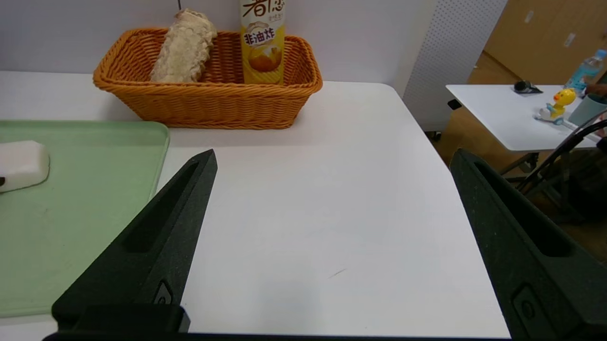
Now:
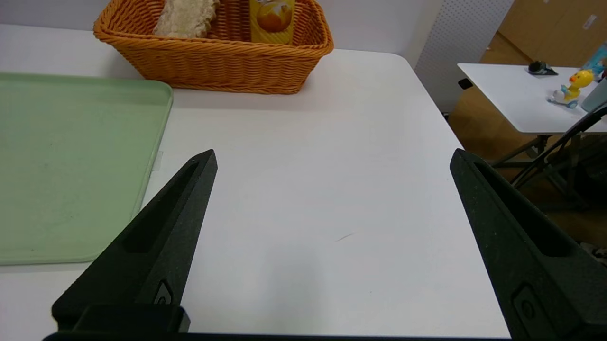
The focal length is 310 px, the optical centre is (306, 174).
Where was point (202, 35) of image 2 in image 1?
[197, 76]
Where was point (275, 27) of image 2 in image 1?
[266, 67]
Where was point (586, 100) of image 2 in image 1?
[572, 116]
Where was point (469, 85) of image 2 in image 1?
[458, 106]
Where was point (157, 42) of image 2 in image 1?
[154, 88]
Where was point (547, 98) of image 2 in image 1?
[534, 116]
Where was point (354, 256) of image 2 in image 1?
[349, 291]
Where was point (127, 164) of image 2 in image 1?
[126, 206]
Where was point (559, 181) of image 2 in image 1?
[554, 195]
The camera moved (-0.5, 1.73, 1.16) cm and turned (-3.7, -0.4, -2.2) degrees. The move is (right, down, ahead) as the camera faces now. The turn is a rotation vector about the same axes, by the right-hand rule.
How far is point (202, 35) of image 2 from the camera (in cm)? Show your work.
Same point in image 1: (197, 76)
Lens distortion: small
Corrected for the turn = (197, 76) rotated by (3.7, 0.4, 2.2) degrees = (201, 50)
Parallax in y = 50 − 35 = 15 px
Pixels from centre = 50 − 174 = -124 px
Depth = (focal length × move down − pixels from centre × move ahead) ÷ parallax = (310 × 1.73 − (-124) × 1.16) ÷ 15 = (536.3 − (-143.84)) ÷ 15 = 680.14 ÷ 15 = 45.3 cm
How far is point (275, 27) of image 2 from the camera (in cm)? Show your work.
Same point in image 1: (266, 67)
Lens distortion: small
Corrected for the turn = (266, 67) rotated by (3.7, 0.4, 2.2) degrees = (272, 43)
Parallax in y = 43 − 27 = 16 px
Pixels from centre = 43 − 174 = -131 px
Depth = (focal length × move down − pixels from centre × move ahead) ÷ parallax = (310 × 1.73 − (-131) × 1.16) ÷ 16 = (536.3 − (-151.96)) ÷ 16 = 688.26 ÷ 16 = 43.0 cm
